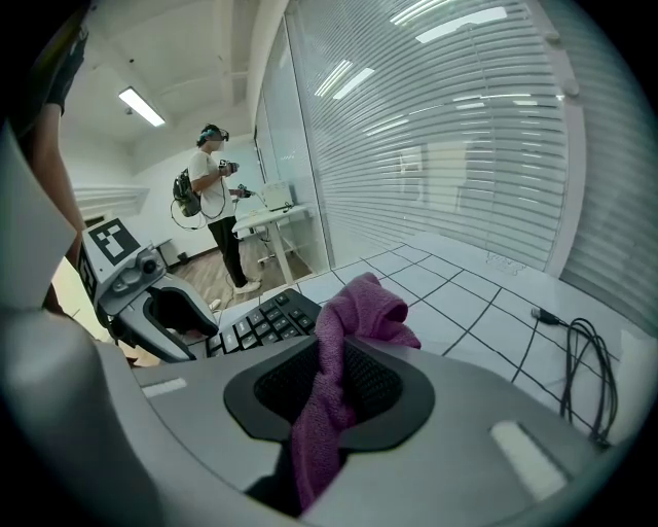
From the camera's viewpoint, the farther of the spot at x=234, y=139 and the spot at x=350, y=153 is the spot at x=234, y=139.
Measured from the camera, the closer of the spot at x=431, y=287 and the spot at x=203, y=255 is the spot at x=431, y=287.
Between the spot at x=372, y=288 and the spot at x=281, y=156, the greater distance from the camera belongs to the spot at x=281, y=156.
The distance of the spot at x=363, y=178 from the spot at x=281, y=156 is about 52 in.
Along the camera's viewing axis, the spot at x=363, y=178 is 23 in out.
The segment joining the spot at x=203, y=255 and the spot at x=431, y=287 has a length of 179 in.
